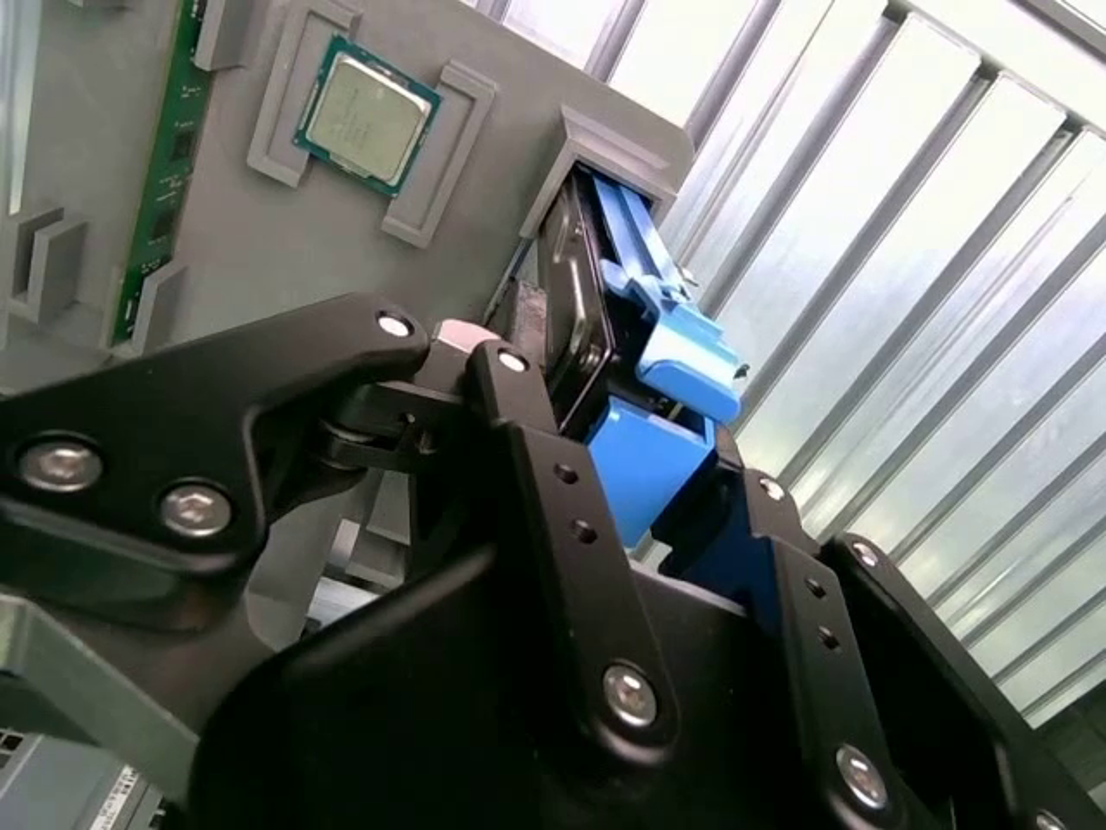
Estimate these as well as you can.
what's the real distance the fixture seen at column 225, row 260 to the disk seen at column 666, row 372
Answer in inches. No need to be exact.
8 inches
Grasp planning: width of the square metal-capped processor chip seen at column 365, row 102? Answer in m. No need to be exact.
0.04 meters
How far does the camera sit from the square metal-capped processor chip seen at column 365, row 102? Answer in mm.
215 millimeters
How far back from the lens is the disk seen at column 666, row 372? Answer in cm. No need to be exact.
10 centimeters
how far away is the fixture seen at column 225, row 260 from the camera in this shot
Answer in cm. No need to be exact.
25 centimeters
